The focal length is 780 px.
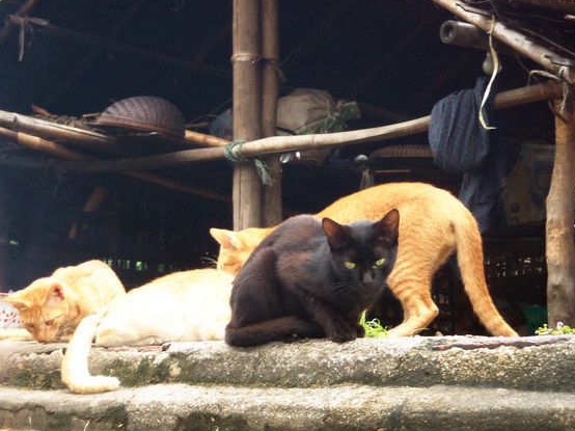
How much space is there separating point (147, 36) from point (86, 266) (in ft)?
11.6

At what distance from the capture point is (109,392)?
3.28 meters

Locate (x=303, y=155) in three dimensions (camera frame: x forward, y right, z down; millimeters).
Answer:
(6095, 125, -469)

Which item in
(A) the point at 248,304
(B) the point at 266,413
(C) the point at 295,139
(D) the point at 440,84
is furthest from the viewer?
(D) the point at 440,84

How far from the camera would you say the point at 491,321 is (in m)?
4.06

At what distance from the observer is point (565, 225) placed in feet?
13.9

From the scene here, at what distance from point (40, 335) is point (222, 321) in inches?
45.4

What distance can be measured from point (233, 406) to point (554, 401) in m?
1.13

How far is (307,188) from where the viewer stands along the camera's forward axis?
7860 millimetres

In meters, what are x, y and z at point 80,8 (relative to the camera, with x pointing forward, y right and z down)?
(7.30, -1.95, -1.95)

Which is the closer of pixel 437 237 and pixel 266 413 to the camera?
pixel 266 413

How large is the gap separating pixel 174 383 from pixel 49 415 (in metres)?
0.58

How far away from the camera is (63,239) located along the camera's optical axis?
8560mm

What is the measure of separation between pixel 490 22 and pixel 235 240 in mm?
1961

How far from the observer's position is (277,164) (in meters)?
5.91

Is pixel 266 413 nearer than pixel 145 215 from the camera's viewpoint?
Yes

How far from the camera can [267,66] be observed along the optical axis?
6.13 meters

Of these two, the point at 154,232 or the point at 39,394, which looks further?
the point at 154,232

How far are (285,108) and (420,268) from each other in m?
2.49

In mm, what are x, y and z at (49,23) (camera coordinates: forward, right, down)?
(6865, -2113, -1703)

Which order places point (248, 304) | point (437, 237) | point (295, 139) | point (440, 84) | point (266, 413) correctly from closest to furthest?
point (266, 413), point (248, 304), point (437, 237), point (295, 139), point (440, 84)

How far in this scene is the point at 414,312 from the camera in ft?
13.9

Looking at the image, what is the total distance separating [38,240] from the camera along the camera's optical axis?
8.37 meters
